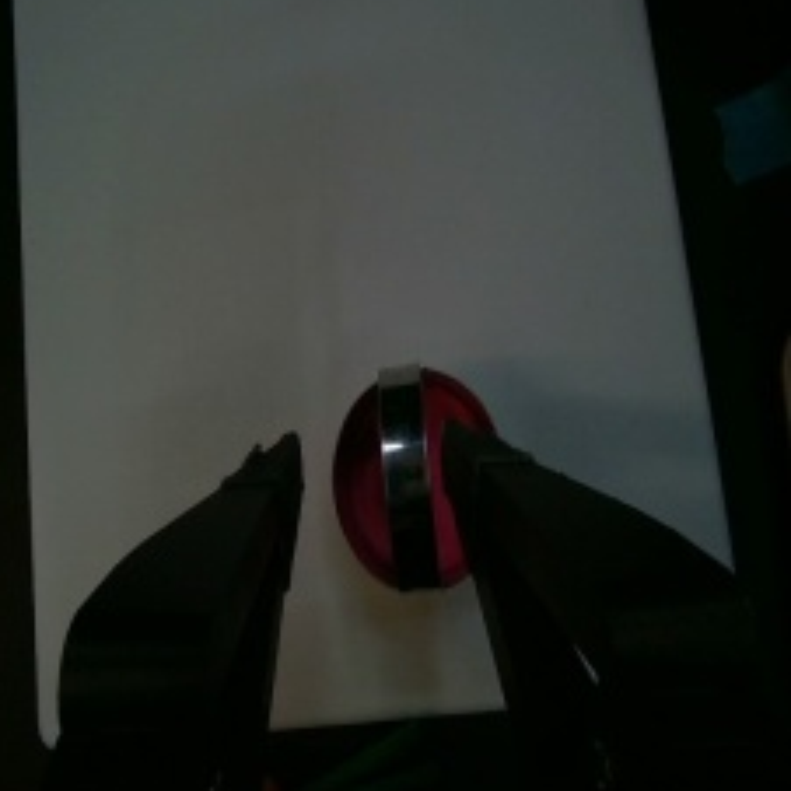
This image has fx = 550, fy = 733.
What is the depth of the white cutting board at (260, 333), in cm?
22.5
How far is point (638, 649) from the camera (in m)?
0.070
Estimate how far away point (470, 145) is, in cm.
21.8
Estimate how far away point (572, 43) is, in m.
0.215
